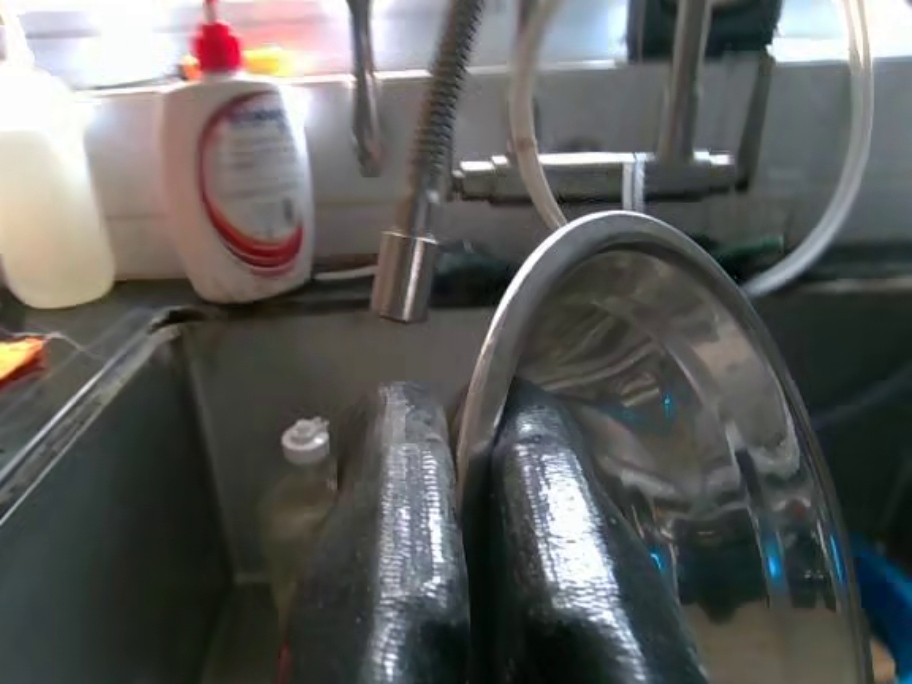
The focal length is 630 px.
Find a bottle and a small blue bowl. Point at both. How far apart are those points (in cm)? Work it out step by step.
Bottle: pixel (238, 205), depth ≈ 38.4 cm
Small blue bowl: pixel (885, 586), depth ≈ 39.9 cm
Gap in the image plane ≈ 47.7 cm
Depth gap = 39.9 - 38.4 = 1.5 cm
Straight-line distance = sqrt(gap in the image plane^2 + depth gap^2) = sqrt(47.7^2 + 1.5^2) = 47.7 cm
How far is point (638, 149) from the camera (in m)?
0.414
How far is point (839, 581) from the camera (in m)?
0.157
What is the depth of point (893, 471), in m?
0.456
